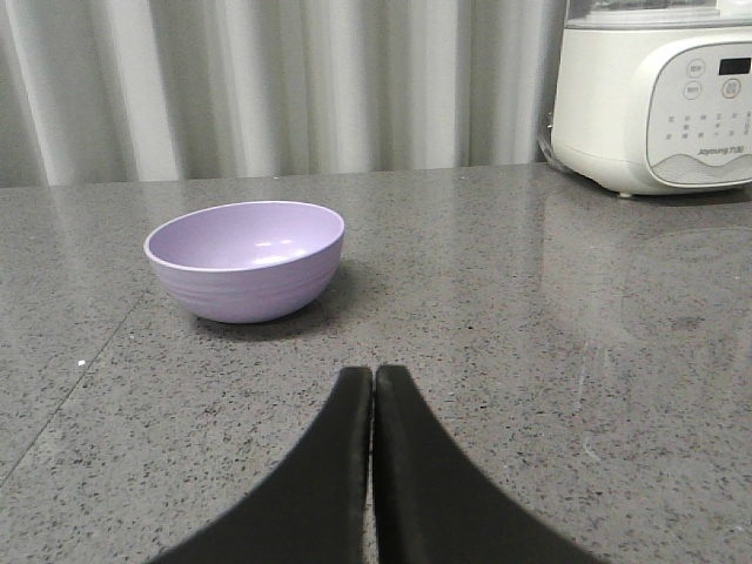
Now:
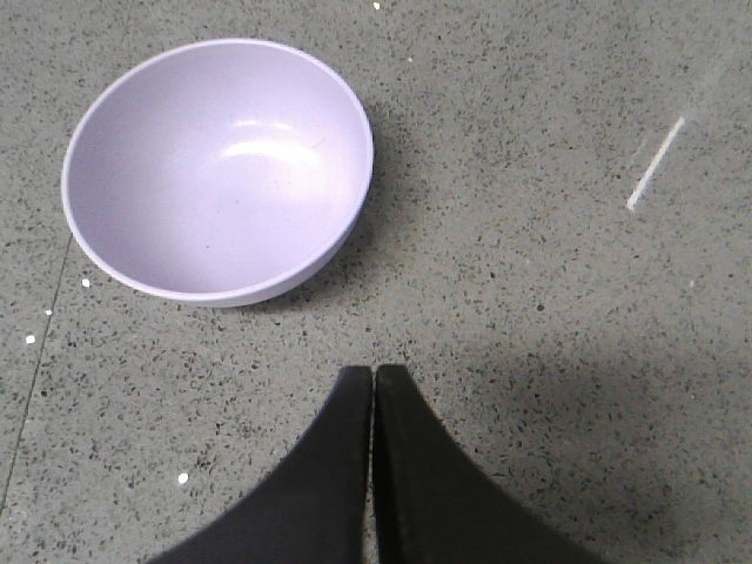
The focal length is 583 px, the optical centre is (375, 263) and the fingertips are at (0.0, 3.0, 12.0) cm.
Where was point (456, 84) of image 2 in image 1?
[402, 250]
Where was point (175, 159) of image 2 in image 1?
[215, 255]
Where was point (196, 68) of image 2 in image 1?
[240, 214]
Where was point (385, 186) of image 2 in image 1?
[355, 287]
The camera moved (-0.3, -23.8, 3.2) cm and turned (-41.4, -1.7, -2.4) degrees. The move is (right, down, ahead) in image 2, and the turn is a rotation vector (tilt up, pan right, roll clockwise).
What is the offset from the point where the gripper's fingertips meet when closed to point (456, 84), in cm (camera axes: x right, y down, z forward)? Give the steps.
In image 1: (402, 250)
Lens distortion: small
Corrected for the turn = (402, 250) rotated by (41.4, 1.7, 2.4) degrees = (445, -273)
Shift in y = -273 − 84 = -357 px
Pixels from centre = -273 − 263 = -536 px
Depth = (focal length × move down − pixels from centre × move ahead) ÷ shift = (583 × (-23.8) − (-536) × 3.2) ÷ (-357) = (-13875.4 − (-1715.2)) ÷ (-357) = -12160.2 ÷ (-357) = 34.1 cm
Right of the camera = (x − centre x) × depth ÷ focal length = (456 − 375) × 34.1 ÷ 583 = 4.7 cm
Down from the camera = (y − centre y) × depth ÷ focal length = (84 − 263) × 34.1 ÷ 583 = -10.5 cm
Offset = (right, down, depth) − fingertips = (4.7, -10.5, 34.1) − (0.0, 3.0, 12.0) = (4.7, -13.5, 22.1) cm
Would the fingertips close on that exact spot? no
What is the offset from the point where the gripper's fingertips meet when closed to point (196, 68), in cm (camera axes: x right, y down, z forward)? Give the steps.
In image 1: (240, 214)
Lens distortion: small
Corrected for the turn = (240, 214) rotated by (41.4, 1.7, 2.4) degrees = (218, -351)
Shift in y = -351 − 68 = -419 px
Pixels from centre = -351 − 263 = -614 px
Depth = (focal length × move down − pixels from centre × move ahead) ÷ shift = (583 × (-23.8) − (-614) × 3.2) ÷ (-419) = (-13875.4 − (-1964.8)) ÷ (-419) = -11910.6 ÷ (-419) = 28.4 cm
Right of the camera = (x − centre x) × depth ÷ focal length = (196 − 375) × 28.4 ÷ 583 = -8.7 cm
Down from the camera = (y − centre y) × depth ÷ focal length = (68 − 263) × 28.4 ÷ 583 = -9.5 cm
Offset = (right, down, depth) − fingertips = (-8.7, -9.5, 28.4) − (0.0, 3.0, 12.0) = (-8.7, -12.5, 16.4) cm
Would the fingertips close on that exact spot? no
